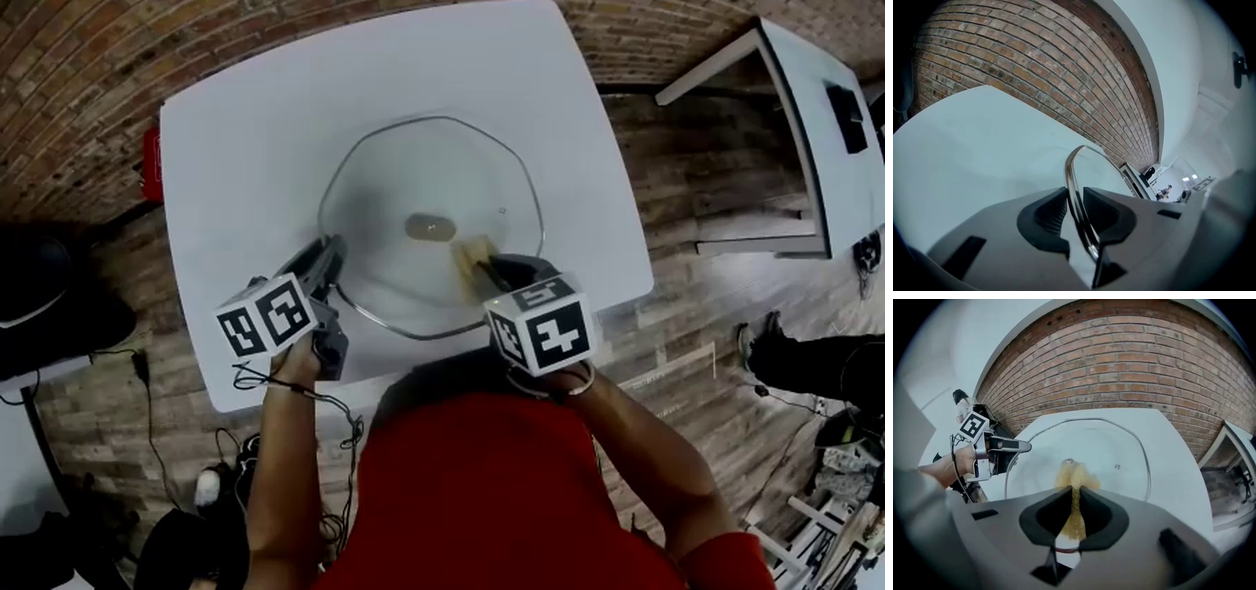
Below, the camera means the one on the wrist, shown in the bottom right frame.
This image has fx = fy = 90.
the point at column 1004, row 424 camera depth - 1.233 m.
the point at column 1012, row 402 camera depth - 0.836 m.
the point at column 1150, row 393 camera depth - 0.390 m.
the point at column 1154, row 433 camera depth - 0.249 m.
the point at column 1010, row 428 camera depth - 1.232 m.
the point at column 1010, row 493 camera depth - 0.213 m.
